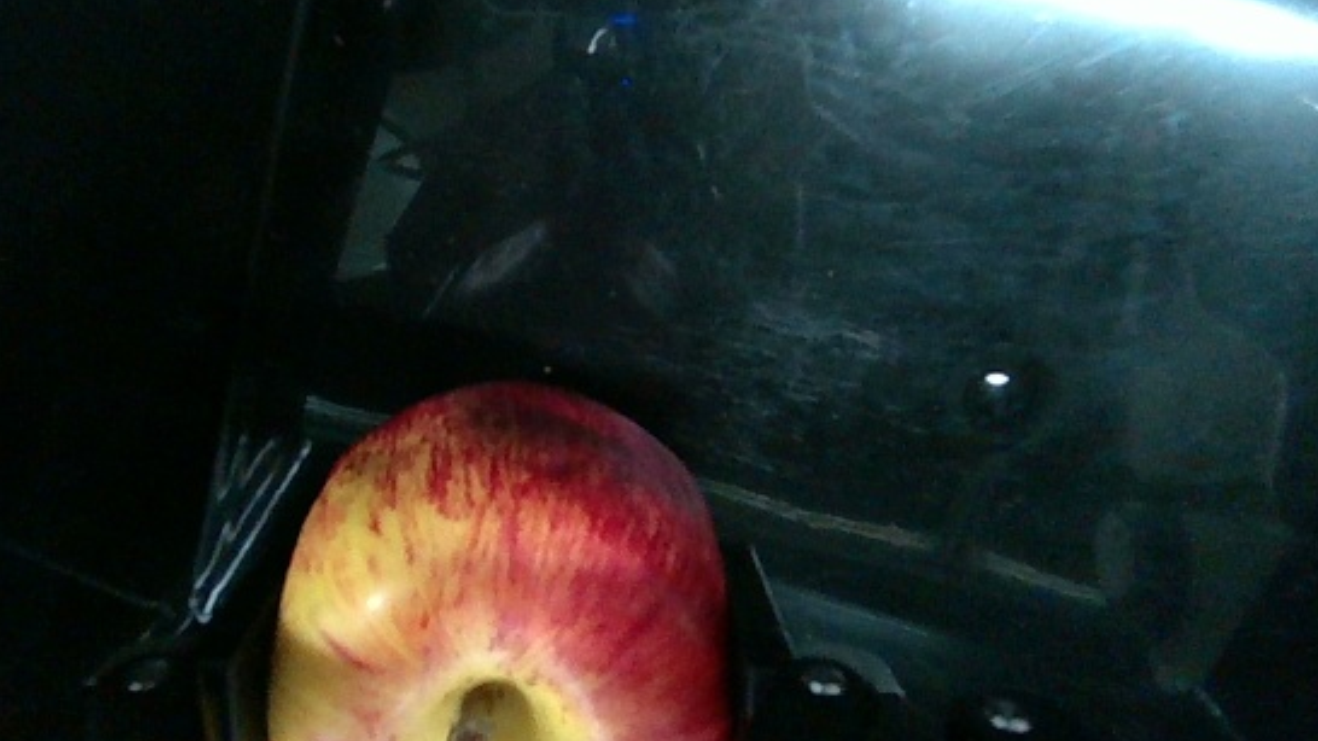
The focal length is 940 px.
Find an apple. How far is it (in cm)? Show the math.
Location: (503, 616)
Edges: (281, 607), (727, 607)
Span in pixels = 727 − 281 = 446 px
Physical span ≈ 6.1 cm
Depth = focal length × physical span / span in pixels = 940 × 6.1 / 446 = 12.9 cm
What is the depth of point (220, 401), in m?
0.185
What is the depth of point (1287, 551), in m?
0.186
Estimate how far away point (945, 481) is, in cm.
18.8
